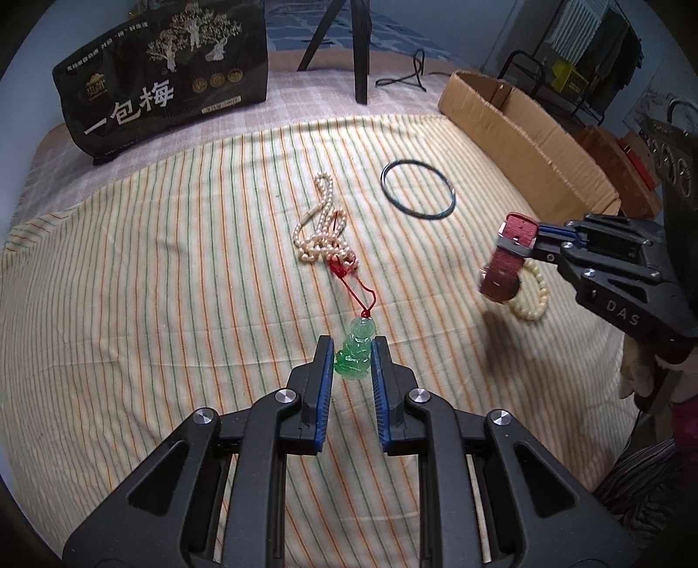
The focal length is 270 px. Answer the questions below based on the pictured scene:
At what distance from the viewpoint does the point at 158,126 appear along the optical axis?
20.2cm

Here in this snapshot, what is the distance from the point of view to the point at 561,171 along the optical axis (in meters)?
0.300

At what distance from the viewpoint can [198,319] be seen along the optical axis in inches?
5.79

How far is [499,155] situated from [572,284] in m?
0.211

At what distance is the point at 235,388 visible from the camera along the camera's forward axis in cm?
13.5

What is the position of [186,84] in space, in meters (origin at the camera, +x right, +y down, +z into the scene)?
(-0.170, -0.198, 0.186)

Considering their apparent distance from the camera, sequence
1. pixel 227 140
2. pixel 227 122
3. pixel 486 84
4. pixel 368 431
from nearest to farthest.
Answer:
pixel 368 431, pixel 227 140, pixel 227 122, pixel 486 84

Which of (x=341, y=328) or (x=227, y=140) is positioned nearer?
(x=341, y=328)

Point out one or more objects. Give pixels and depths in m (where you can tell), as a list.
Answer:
- striped bedspread (152, 284): 0.149 m
- heaped pearl necklace (320, 230)
- green jade pendant (354, 355): 0.112 m

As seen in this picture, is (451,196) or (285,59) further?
(285,59)

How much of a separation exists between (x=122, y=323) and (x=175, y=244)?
0.230 ft

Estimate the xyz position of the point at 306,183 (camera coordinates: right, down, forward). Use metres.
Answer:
(-0.035, -0.074, 0.205)

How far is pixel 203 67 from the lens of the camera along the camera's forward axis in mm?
182

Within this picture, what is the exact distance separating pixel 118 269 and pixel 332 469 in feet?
0.661

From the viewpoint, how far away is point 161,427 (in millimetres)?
113

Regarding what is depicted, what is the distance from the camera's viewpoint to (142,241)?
0.159 meters

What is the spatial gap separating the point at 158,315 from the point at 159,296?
1.3 centimetres

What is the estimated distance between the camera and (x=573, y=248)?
4.52 inches
